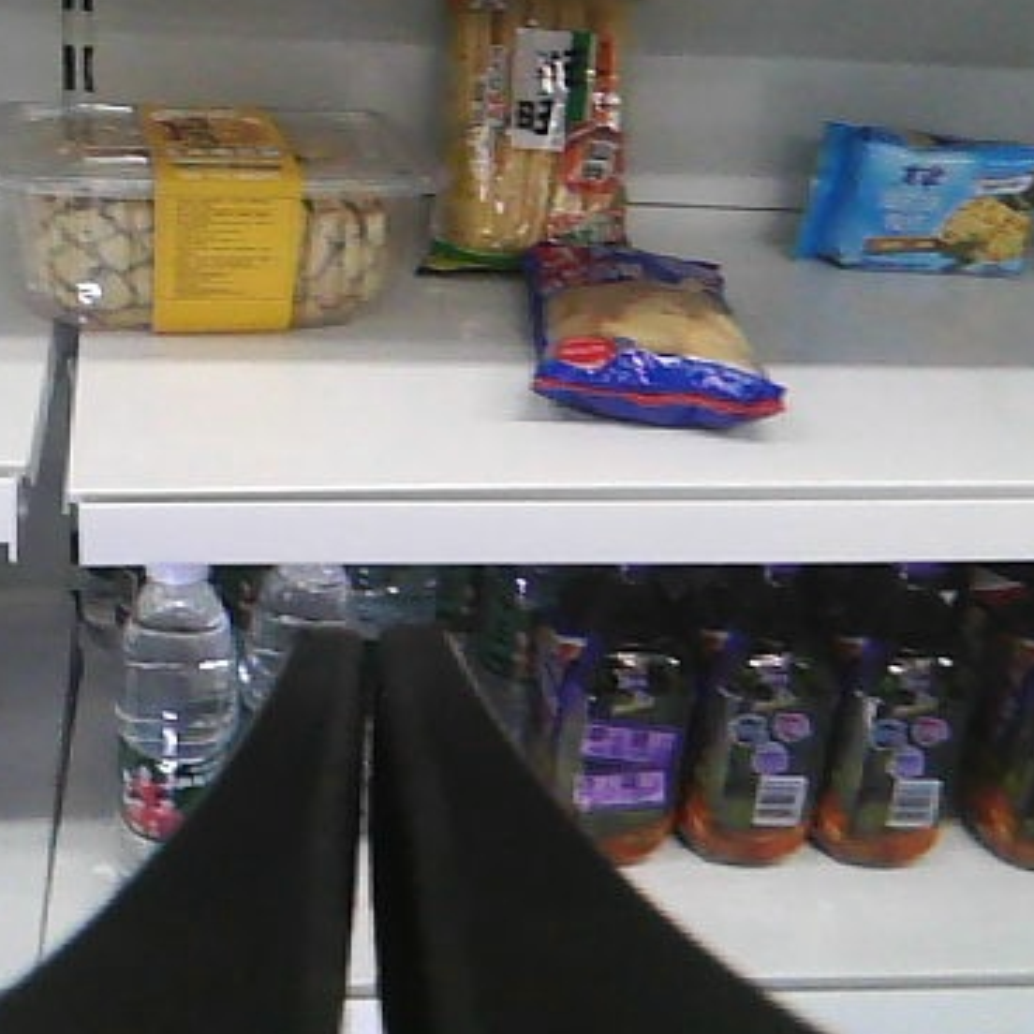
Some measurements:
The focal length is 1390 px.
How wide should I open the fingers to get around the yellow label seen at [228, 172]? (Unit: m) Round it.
0.07m
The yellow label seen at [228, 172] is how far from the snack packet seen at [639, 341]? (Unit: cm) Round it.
22cm
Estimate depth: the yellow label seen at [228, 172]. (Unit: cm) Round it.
68cm
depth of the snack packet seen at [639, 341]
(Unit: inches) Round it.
26in
